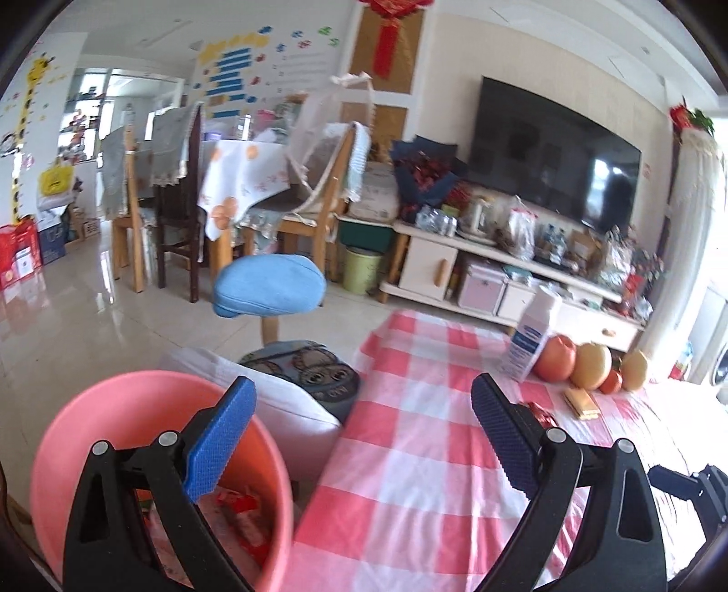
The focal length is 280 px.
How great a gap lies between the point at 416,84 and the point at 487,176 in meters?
0.70

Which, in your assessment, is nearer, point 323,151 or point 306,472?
point 306,472

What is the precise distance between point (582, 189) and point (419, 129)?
3.472ft

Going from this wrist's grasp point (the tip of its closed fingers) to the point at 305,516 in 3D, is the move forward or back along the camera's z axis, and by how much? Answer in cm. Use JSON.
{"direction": "forward", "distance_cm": 2.7}

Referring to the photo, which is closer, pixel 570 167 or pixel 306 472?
pixel 306 472

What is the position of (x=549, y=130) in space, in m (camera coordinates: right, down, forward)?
(1.069, -0.995, 1.143)

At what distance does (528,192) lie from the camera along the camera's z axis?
1.33m

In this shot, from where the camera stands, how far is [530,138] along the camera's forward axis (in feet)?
3.94

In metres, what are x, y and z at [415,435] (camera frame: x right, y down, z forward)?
(0.049, 0.131, 0.250)

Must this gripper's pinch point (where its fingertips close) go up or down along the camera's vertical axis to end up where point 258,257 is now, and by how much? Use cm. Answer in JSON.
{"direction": "up", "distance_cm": 12.9}

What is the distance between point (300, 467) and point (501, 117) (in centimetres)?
174.9

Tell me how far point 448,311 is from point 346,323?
0.56 meters

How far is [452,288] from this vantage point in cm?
143.5

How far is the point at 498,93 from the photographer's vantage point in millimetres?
1140

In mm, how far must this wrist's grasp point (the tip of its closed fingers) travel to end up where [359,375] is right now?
484

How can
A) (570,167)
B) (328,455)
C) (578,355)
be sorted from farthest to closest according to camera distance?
(570,167), (578,355), (328,455)

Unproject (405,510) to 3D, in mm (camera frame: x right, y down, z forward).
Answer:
(31, 164, 174)

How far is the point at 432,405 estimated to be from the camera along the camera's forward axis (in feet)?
0.96

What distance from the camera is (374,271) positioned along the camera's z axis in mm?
1533

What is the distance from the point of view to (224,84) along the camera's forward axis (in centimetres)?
150.2

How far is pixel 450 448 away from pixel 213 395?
21.9cm

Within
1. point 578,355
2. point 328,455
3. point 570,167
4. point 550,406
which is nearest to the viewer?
point 328,455

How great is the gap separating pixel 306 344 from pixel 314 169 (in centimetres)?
92.4

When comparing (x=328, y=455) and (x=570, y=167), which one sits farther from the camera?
(x=570, y=167)

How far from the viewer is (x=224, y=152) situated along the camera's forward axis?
3.000 feet

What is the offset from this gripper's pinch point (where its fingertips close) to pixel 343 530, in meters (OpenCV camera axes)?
(-0.016, 0.130, 0.021)

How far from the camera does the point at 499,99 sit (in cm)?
115.5
